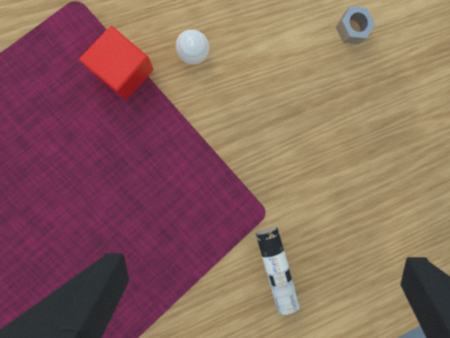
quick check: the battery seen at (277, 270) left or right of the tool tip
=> right
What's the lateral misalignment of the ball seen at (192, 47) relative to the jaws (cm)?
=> left by 5.2 centimetres
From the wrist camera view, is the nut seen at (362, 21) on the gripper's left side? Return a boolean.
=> false
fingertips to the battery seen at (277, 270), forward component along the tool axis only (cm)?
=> ~12.2 centimetres
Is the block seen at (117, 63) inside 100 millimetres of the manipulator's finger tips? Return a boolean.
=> false
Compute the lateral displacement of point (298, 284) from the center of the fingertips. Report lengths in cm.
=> right by 3.1 centimetres
